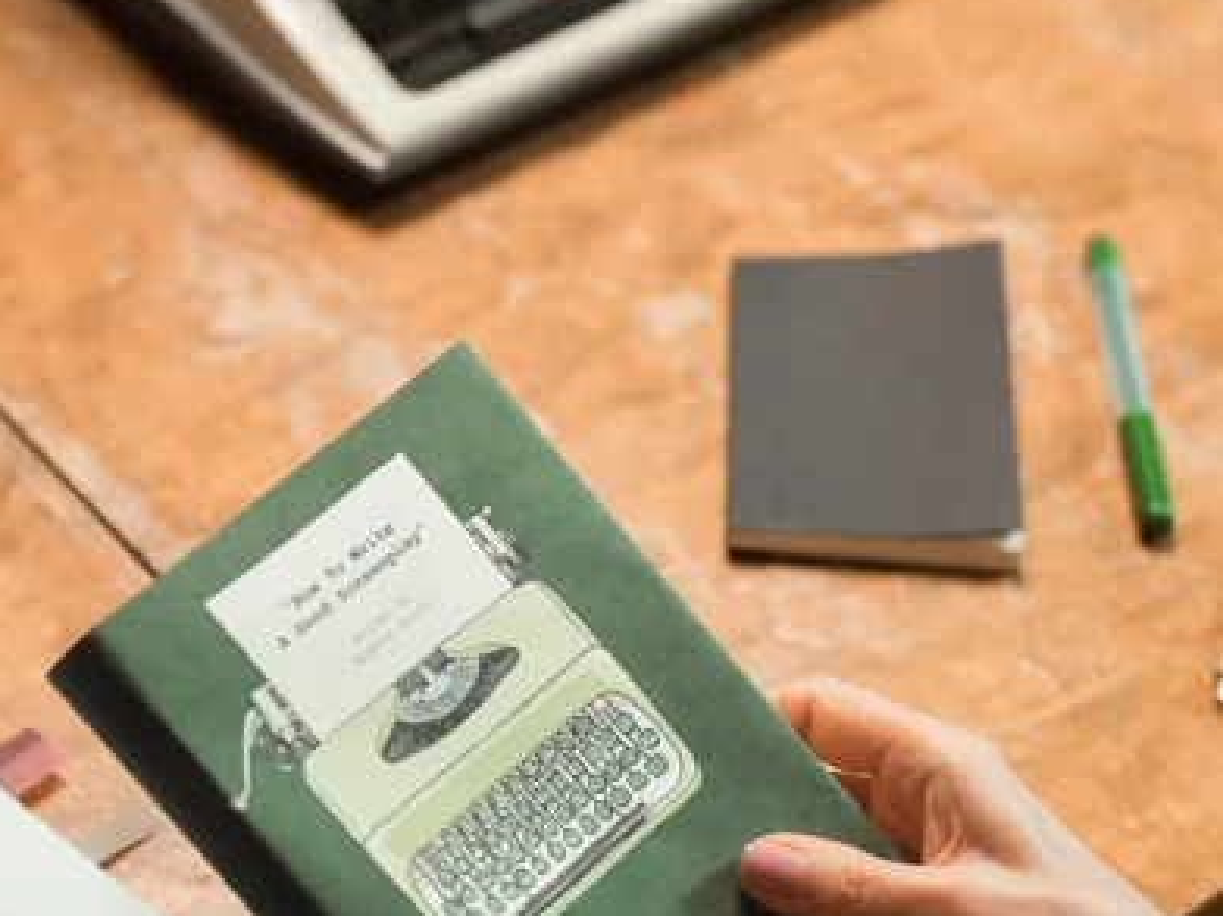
how wide the gray notebook @ 874,411 is?
[A] 0.3 ft
[B] 0.2 ft
Answer:
A
What distance is there between the green book @ 498,789 and the gray notebook @ 874,411?
[A] 1.4 ft
[B] 0.4 ft
[C] 0.8 ft
[D] 0.2 ft
Answer:
C
